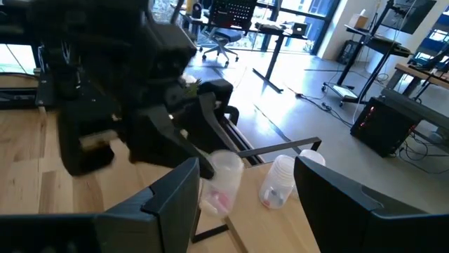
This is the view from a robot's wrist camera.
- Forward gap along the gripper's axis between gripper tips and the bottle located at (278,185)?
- 120 millimeters.
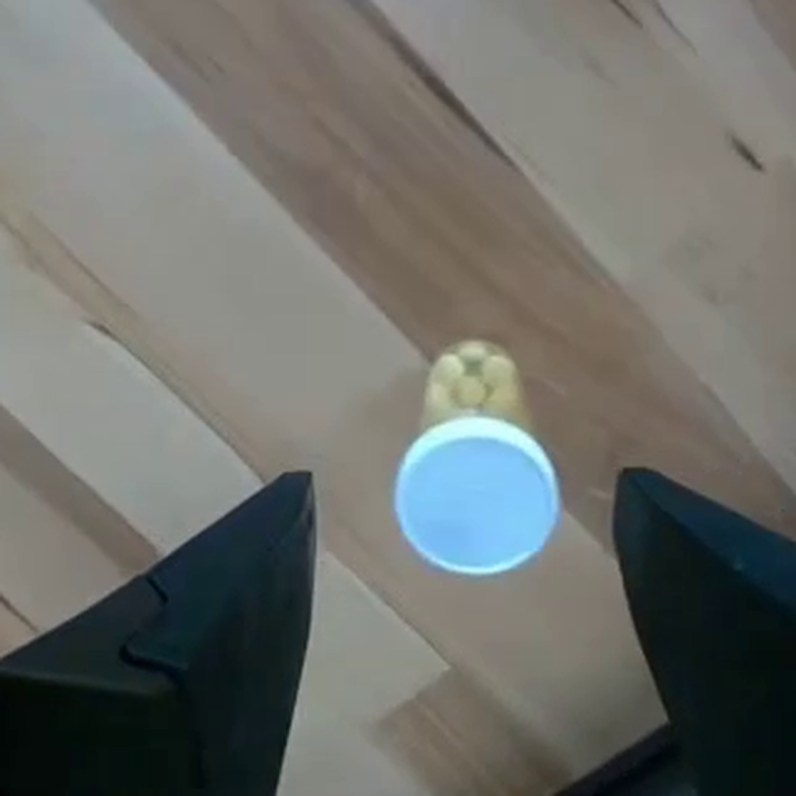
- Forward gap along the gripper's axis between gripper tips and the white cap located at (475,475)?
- 20 millimeters.
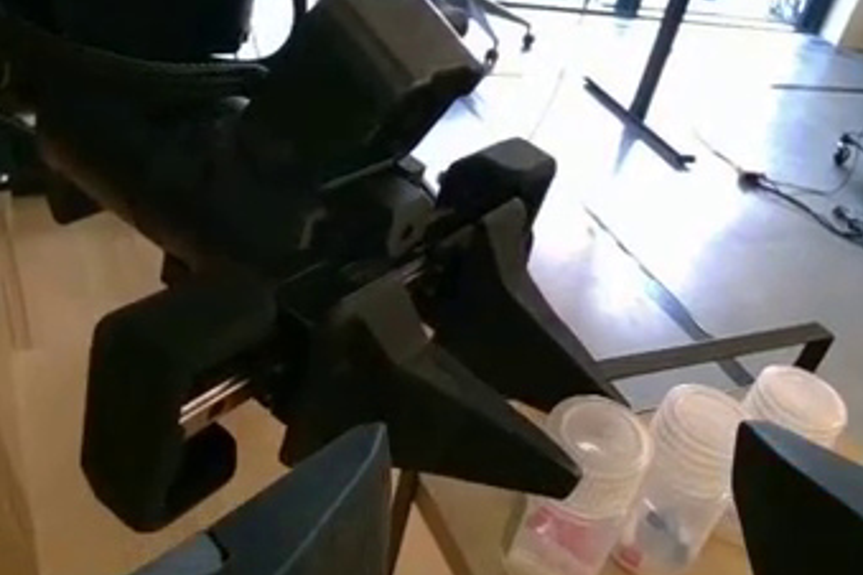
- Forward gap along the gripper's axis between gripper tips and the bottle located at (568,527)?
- 109 millimeters.
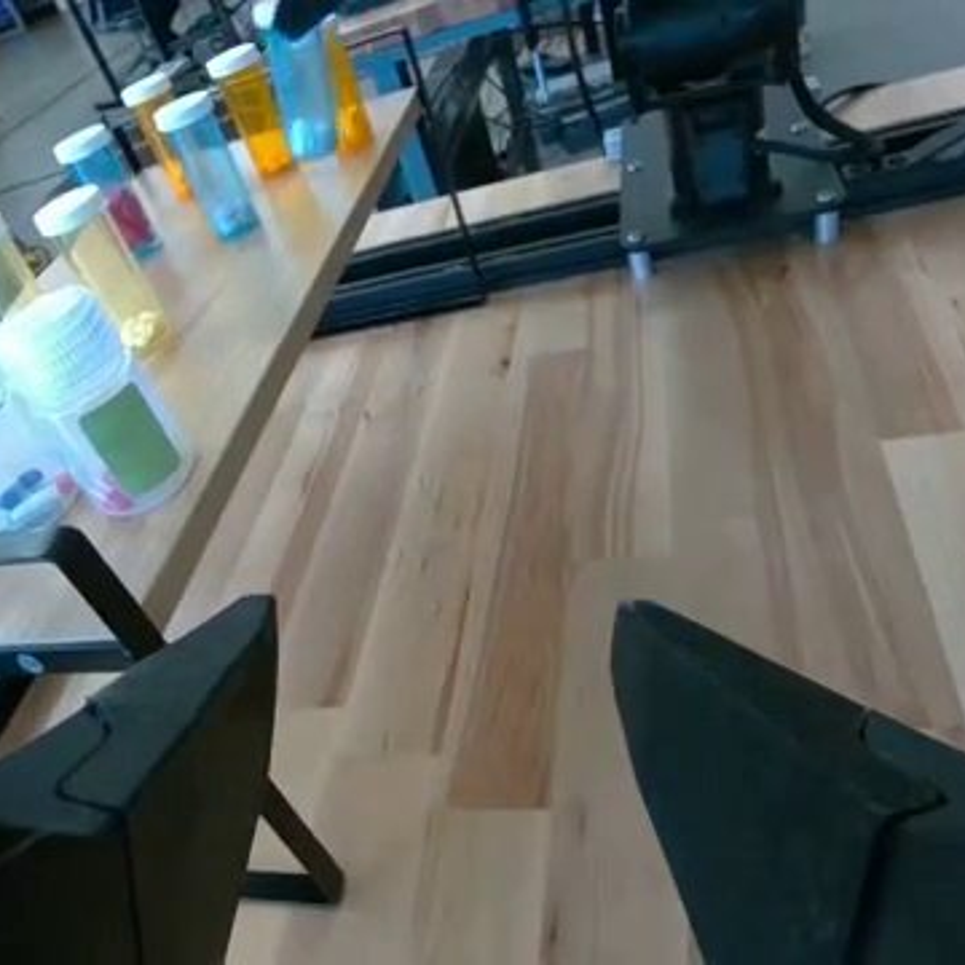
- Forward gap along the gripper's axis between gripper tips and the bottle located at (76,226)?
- 231 millimeters.
